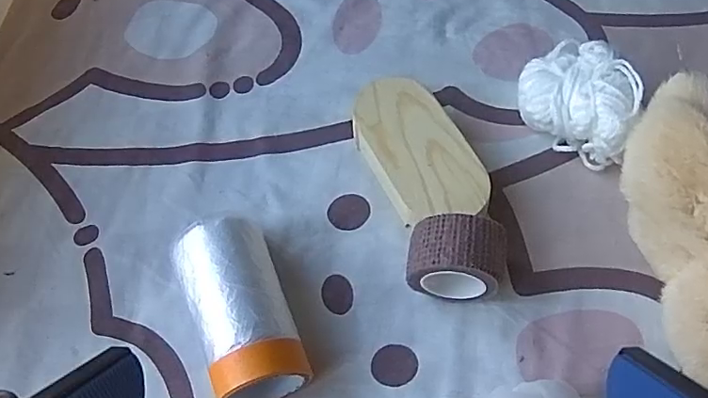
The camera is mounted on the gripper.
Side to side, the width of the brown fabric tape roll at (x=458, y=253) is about 4.2 cm.
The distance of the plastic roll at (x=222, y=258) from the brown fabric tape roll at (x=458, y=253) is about 10.2 cm.
